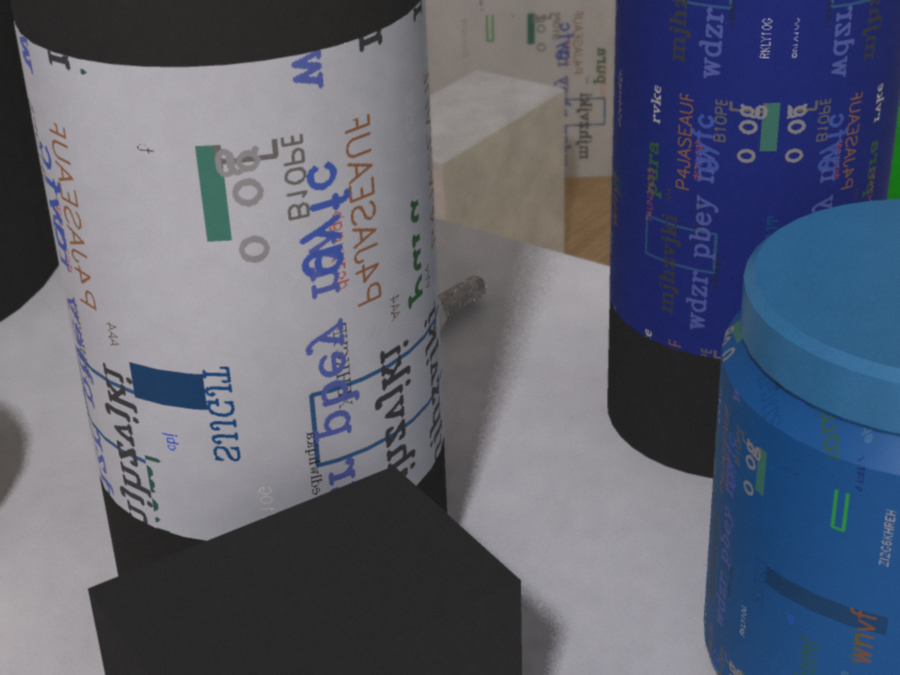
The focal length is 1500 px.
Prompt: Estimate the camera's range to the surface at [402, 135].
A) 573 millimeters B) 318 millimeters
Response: B)

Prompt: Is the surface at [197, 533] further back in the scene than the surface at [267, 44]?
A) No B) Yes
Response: B)

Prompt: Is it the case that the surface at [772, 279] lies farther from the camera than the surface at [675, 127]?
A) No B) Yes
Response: A)

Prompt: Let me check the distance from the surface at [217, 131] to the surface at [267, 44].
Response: 20 millimeters

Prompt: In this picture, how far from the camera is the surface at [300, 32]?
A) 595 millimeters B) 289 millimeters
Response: B)

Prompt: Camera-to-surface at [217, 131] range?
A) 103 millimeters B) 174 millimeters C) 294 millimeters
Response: C)

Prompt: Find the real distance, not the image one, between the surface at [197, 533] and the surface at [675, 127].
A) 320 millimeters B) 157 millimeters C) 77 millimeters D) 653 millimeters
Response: B)

